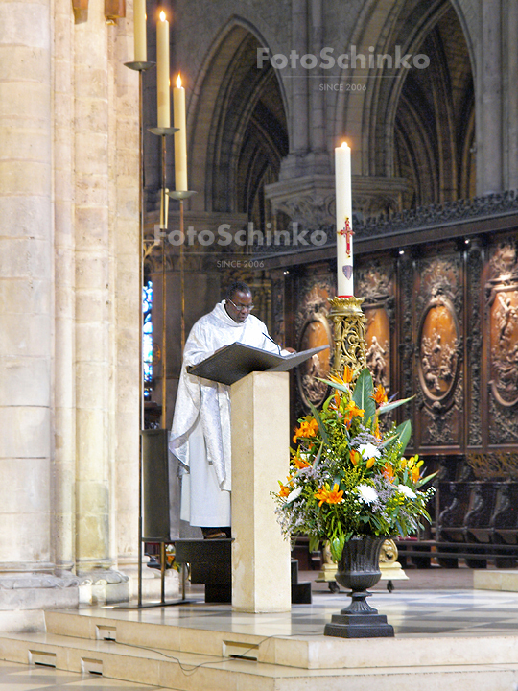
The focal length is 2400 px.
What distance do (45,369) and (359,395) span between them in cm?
398

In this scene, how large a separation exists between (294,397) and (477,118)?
17.3 ft

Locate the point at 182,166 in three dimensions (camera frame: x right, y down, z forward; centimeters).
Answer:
(-49, -115, 1542)

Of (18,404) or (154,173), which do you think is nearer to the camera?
(18,404)

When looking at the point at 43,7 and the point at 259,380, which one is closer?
the point at 259,380

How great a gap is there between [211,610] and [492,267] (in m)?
16.6

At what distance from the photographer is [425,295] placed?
3001cm

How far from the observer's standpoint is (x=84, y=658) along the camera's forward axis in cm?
1116

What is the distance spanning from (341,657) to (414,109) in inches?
1570

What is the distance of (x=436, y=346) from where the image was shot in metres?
29.7

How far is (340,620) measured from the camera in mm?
9285

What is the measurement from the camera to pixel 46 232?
44.6ft

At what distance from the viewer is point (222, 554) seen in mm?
12550

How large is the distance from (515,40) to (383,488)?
21577 millimetres

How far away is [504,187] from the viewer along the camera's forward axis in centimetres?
3003

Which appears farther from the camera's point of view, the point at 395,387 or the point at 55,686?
the point at 395,387

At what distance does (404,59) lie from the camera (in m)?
35.3

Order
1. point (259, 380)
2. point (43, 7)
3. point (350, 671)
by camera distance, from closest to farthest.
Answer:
point (350, 671), point (259, 380), point (43, 7)

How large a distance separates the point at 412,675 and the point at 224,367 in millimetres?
3120

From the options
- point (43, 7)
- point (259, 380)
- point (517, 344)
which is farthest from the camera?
point (517, 344)

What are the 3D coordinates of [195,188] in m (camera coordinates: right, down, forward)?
(-1.16, -2.85, 43.52)

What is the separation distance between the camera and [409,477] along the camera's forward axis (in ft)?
31.5

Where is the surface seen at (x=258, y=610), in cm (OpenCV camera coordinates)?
(0, 125, 1130)
